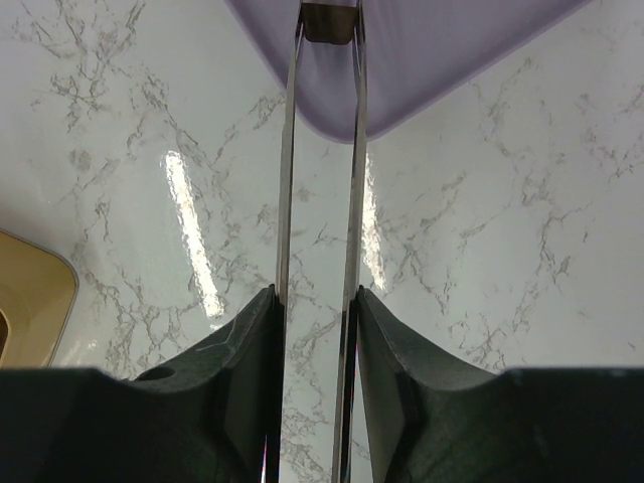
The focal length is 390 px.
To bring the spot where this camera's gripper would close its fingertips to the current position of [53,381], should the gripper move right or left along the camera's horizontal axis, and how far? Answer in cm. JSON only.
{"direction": "left", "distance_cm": 2.1}

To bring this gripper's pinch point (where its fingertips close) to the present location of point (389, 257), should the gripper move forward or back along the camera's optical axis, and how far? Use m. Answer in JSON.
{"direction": "forward", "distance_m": 0.102}

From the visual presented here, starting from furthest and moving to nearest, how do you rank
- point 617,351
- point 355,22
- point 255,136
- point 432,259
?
point 617,351 > point 432,259 > point 255,136 > point 355,22

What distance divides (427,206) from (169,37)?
17.5 centimetres

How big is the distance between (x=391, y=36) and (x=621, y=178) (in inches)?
6.41

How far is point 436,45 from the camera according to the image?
0.209 metres

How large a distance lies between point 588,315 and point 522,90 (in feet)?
0.516

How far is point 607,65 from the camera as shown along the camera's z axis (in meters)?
0.216

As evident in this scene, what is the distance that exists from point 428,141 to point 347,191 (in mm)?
55

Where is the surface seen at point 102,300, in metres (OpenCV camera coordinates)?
(-0.145, 0.039, 0.260)

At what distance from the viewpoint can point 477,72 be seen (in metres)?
0.206

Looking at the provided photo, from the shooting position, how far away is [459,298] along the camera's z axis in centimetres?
25.9

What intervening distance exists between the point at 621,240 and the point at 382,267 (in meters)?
0.152

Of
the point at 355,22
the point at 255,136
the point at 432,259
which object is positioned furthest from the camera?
the point at 432,259

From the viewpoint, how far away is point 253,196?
0.783ft

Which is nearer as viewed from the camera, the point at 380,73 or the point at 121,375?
the point at 380,73

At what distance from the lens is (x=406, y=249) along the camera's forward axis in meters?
0.249

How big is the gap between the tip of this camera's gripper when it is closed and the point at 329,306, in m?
0.115

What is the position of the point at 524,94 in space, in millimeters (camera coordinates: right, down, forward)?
(116, -84, 221)

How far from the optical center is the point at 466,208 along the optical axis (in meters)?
0.241

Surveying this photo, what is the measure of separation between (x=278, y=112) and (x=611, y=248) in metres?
0.225

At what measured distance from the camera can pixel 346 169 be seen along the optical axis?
0.766 feet

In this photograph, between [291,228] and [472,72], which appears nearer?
[472,72]

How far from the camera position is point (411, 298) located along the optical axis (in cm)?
25.9

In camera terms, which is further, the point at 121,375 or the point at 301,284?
the point at 121,375

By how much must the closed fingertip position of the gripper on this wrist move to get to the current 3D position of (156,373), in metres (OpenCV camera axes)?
(-0.028, 0.003, -0.077)

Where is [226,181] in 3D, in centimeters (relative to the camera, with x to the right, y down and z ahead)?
(-5.6, -3.6, 23.6)
